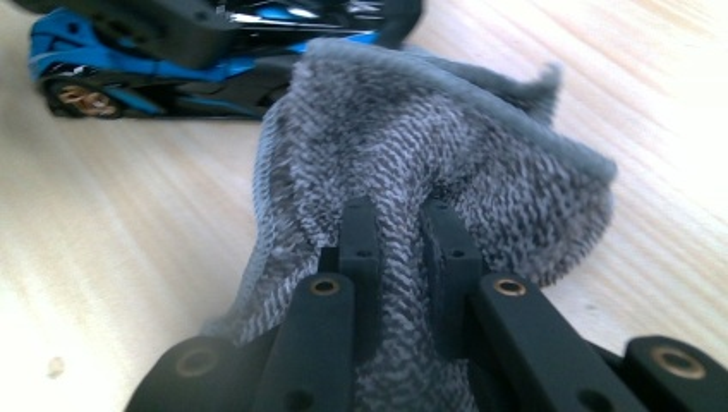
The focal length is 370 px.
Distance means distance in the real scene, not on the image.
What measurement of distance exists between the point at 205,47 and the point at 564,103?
0.419 ft

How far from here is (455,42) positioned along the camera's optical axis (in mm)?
155

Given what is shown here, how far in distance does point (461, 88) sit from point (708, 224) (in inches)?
3.97

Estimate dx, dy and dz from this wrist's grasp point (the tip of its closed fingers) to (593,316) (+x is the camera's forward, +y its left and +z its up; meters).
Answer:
(0.001, -0.061, -0.027)

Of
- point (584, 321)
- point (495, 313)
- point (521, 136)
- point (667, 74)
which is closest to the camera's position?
point (495, 313)

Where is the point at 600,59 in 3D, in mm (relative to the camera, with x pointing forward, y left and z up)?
(149, -95, 59)

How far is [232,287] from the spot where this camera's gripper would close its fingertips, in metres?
0.056

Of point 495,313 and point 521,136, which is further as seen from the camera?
point 521,136

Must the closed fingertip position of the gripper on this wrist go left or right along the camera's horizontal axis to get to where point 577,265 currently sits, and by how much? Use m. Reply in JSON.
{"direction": "right", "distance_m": 0.058}

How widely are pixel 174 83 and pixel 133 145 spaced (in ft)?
0.111

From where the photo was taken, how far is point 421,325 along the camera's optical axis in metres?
0.077

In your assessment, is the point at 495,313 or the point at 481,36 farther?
the point at 481,36

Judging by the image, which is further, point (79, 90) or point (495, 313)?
point (79, 90)

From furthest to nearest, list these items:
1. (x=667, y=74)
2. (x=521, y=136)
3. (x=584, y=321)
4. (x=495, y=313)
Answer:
(x=667, y=74) > (x=584, y=321) > (x=521, y=136) > (x=495, y=313)

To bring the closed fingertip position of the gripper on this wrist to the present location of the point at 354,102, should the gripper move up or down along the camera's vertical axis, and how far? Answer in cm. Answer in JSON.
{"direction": "up", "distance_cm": 3.3}

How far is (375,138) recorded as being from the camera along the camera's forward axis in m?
0.094

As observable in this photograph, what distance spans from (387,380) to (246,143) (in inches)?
3.98

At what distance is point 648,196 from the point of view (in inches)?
4.99

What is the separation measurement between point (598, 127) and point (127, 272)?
174 mm

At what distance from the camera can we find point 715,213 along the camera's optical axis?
12.4 cm

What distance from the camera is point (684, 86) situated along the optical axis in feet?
0.469

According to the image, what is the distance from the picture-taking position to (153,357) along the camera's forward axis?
0.114 m

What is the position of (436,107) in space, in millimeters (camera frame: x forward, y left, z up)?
(93, -18, 25)

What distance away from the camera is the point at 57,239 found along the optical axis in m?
0.129

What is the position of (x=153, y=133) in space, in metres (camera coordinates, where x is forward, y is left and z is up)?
(0.144, 0.082, 0.028)

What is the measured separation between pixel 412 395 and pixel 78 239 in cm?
12.5

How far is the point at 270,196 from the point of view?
9.5 centimetres
